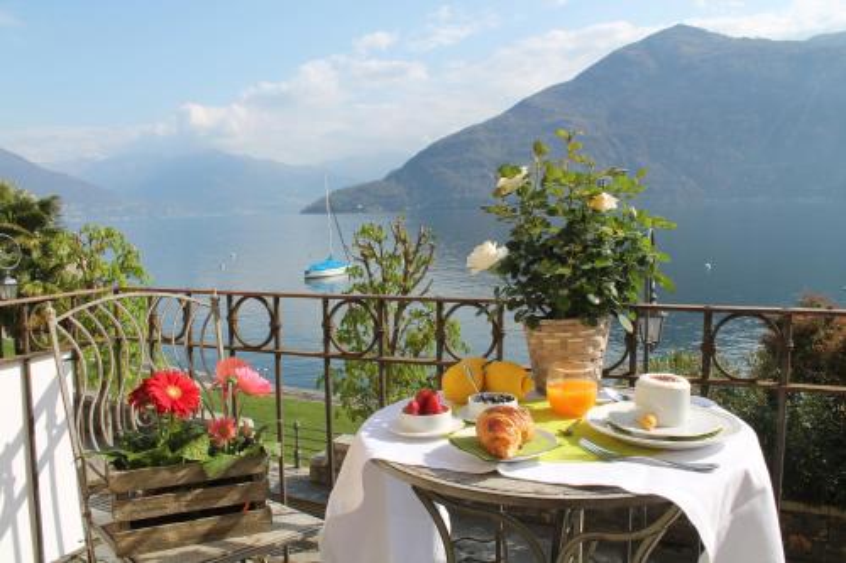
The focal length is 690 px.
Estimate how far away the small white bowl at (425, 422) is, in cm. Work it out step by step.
Endpoints: (396, 423), (453, 420)
Physical span ≈ 13.9 cm
Span in pixels = √((453 − 396)² + (423 − 420)²) = 57 px
Distance from the camera = focal length × physical span ÷ span in pixels = 690 × 13.9 ÷ 57 = 168.3 cm
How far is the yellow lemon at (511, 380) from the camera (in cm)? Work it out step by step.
Endpoints: (484, 380), (533, 380)
Physical span ≈ 14.1 cm
Span in pixels = 533 − 484 = 49 px
Distance from the camera = focal length × physical span ÷ span in pixels = 690 × 14.1 ÷ 49 = 198.6 cm
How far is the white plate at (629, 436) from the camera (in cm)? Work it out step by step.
Endpoints: (587, 424), (740, 425)
Physical span ≈ 37.6 cm
Span in pixels = √((740 − 587)² + (425 − 424)²) = 153 px
Distance from the camera = focal length × physical span ÷ span in pixels = 690 × 37.6 ÷ 153 = 169.6 cm
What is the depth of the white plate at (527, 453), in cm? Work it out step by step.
Endpoints: (450, 442), (560, 443)
Physical span ≈ 25.8 cm
Span in pixels = √((560 − 450)² + (443 − 442)²) = 110 px
Distance from the camera = focal length × physical span ÷ span in pixels = 690 × 25.8 ÷ 110 = 161.8 cm
